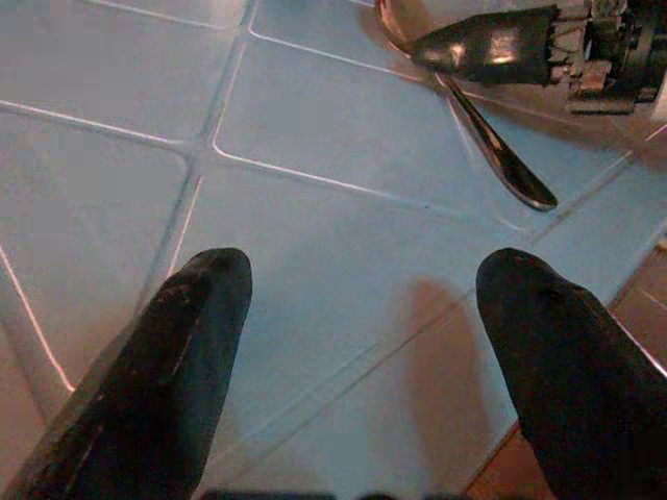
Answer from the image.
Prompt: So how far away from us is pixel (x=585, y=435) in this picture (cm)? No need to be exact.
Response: 6

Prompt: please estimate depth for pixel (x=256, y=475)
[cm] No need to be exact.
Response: 8

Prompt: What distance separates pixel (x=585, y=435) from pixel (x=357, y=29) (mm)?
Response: 229

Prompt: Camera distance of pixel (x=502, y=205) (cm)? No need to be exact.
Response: 16

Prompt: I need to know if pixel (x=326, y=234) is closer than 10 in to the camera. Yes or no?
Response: Yes.

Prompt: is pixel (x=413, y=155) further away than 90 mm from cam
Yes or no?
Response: Yes.

